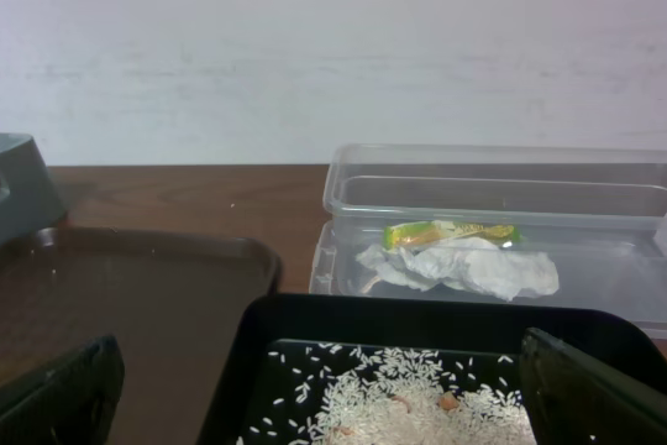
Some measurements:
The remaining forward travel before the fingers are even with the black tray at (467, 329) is 16.4 centimeters.
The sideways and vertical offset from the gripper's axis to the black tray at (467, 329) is 11.4 centimeters to the right and 12.4 centimeters down.
